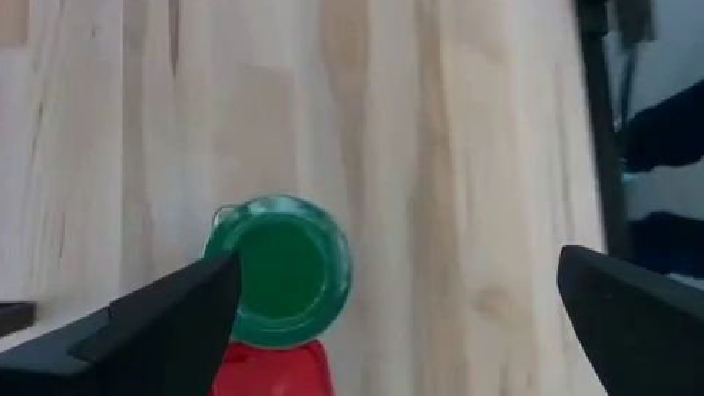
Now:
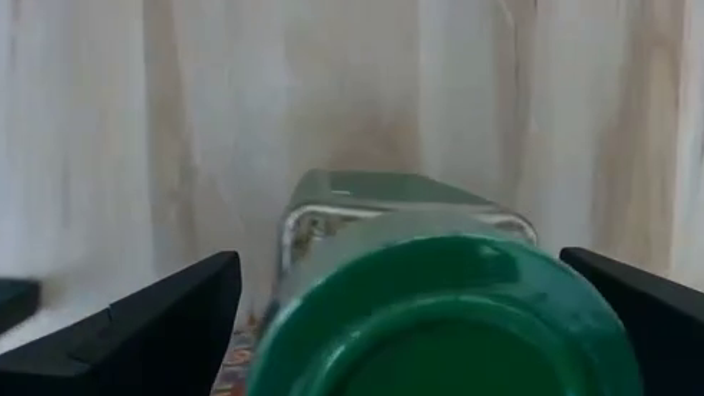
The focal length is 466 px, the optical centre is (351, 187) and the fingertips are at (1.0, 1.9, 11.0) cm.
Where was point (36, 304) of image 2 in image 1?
[33, 319]
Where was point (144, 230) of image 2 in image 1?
[115, 264]
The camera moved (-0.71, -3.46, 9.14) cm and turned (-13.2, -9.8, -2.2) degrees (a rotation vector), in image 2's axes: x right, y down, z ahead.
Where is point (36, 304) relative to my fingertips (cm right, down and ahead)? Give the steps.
Match in image 1: (33, 319)
Lens distortion: small
Corrected for the turn = (33, 319) rotated by (13.2, 9.8, 2.2) degrees = (144, 192)
Parallax in y = 192 - 304 = -112 px
Pixels from centre = 192 - 187 = 5 px
Depth = (focal length * move down - pixels from centre * move ahead) / parallax = (466 * (-3.46) - 5 * 9.14) / (-112) = (-1612.36 - 45.7) / (-112) = -1658.06 / (-112) = 14.8 cm
Right of the camera = (x - centre x) * depth / focal length = (36 - 351) * 14.8 / 466 = -10.0 cm
Down from the camera = (y - centre y) * depth / focal length = (304 - 187) * 14.8 / 466 = 3.7 cm
From the fingertips = (right, down, depth) - fingertips = (-10.0, 3.7, 14.8) - (1.0, 1.9, 11.0) = (-11.0, 1.8, 3.8) cm
Between the fingers? no
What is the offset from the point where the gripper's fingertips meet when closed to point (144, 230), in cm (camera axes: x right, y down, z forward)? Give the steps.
Match in image 1: (115, 264)
Lens distortion: small
Corrected for the turn = (115, 264) rotated by (13.2, 9.8, 2.2) degrees = (209, 147)
Parallax in y = 147 - 230 = -83 px
Pixels from centre = 147 - 187 = -40 px
Depth = (focal length * move down - pixels from centre * move ahead) / parallax = (466 * (-3.46) - (-40) * 9.14) / (-83) = (-1612.36 - (-365.6)) / (-83) = -1246.76 / (-83) = 15.0 cm
Right of the camera = (x - centre x) * depth / focal length = (144 - 351) * 15.0 / 466 = -6.7 cm
Down from the camera = (y - centre y) * depth / focal length = (230 - 187) * 15.0 / 466 = 1.4 cm
From the fingertips = (right, down, depth) - fingertips = (-6.7, 1.4, 15.0) - (1.0, 1.9, 11.0) = (-7.7, -0.5, 4.0) cm
Between the fingers? no
